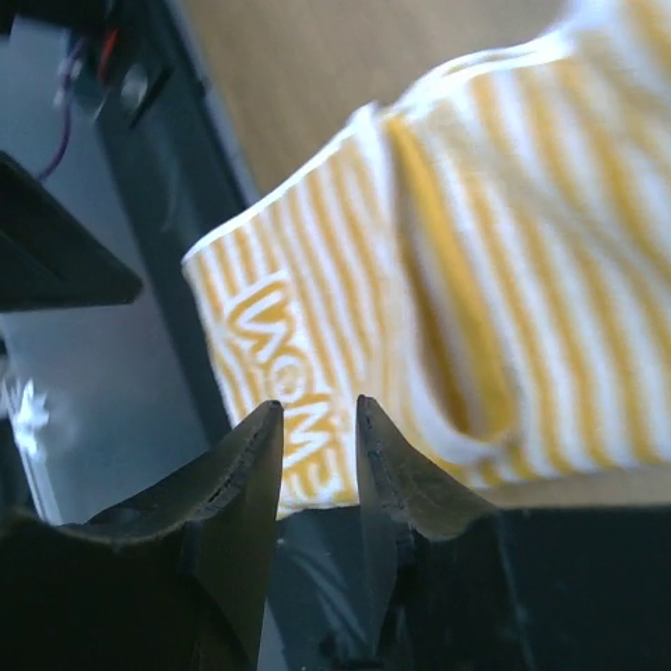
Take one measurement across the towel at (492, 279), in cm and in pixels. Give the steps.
True size: about 17.5 cm
Edge pixels: (476, 54), (508, 485)
Size in the image = sqrt((508 - 476)^2 + (485 - 54)^2) = 432 px
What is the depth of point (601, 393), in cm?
20.1
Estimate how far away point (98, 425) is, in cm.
54.9
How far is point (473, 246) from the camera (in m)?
0.230
